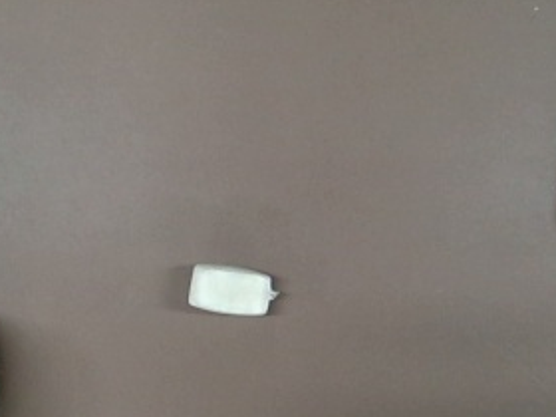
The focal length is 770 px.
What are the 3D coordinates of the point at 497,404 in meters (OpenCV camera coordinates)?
(0.180, 0.162, 0.646)

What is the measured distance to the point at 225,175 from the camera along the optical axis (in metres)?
0.637

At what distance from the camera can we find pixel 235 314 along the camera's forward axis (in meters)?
0.633

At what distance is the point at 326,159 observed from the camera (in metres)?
0.644

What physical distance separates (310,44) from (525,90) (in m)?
0.180

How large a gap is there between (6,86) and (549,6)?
0.451 meters

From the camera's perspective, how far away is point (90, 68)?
0.632 meters

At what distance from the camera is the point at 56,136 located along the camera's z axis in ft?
2.060

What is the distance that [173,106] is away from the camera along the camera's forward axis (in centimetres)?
63.6

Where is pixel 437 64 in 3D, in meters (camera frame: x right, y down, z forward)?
(0.129, -0.117, 0.654)

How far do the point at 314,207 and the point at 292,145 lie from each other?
5.4 centimetres

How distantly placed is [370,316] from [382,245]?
0.060 m

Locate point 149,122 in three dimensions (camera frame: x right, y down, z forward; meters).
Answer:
(-0.107, -0.071, 0.634)

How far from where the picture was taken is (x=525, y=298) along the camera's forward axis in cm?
65.1

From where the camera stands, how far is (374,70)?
65.0 cm

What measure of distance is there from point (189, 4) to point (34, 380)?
337 mm

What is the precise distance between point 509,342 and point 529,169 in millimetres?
143

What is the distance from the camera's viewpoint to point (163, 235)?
0.631 metres
